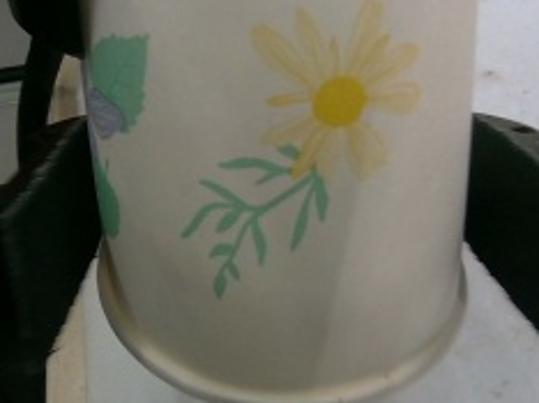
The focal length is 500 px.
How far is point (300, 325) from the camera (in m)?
0.079
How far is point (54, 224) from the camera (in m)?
0.086
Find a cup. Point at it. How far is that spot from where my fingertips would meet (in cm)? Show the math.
Where the fingertips would meet: pixel (278, 201), depth ≈ 11.2 cm
Cup: pixel (282, 5), depth ≈ 6.6 cm
Ahead = object depth − fingertip depth = 6.6 − 11.2 = -4.6 cm
Right of the fingertips ≈ -0.3 cm
Down from the fingertips ≈ -2.8 cm
Total distance = √(ahead² + right² + down²) = √((-4.6)² + (-0.3)² + (-2.8)²) = 5.4 cm
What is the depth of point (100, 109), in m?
0.082
